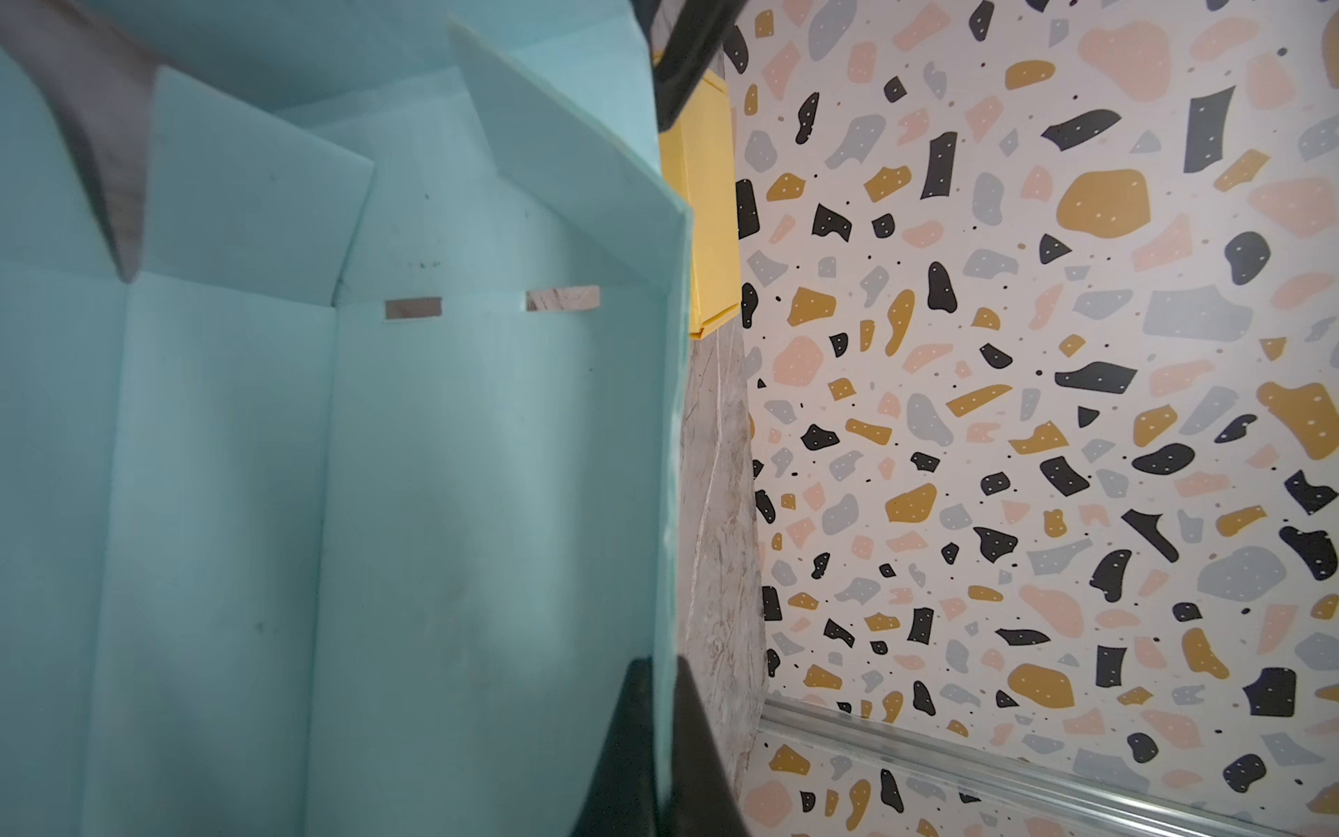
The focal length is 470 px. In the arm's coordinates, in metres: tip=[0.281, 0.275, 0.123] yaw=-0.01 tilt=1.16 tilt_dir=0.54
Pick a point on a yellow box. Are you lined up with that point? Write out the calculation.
Yellow box: pixel (694, 144)
Going straight down, the gripper lands at: (571, 660)
Offset right in the picture ≈ 0.180 m
Offset up in the picture ≈ 0.212 m
Picture right, in the arm's axes = (cos(yaw), sin(yaw)) = (cos(-0.01), sin(-0.01)) = (1.000, -0.010)
Picture up, in the arm's axes = (-sin(yaw), cos(yaw)) = (0.010, 1.000)
Move = offset right × picture right + offset up × picture up = 0.180 × (1.000, -0.010) + 0.212 × (0.010, 1.000) = (0.182, 0.210) m
Goal = tip + move = (0.281, 0.275) + (0.182, 0.210) = (0.463, 0.485) m
Length of the move = √(0.182² + 0.210²) = 0.278 m
Lined up (within 0.02 m)? 0.278 ≥ 0.02, so no
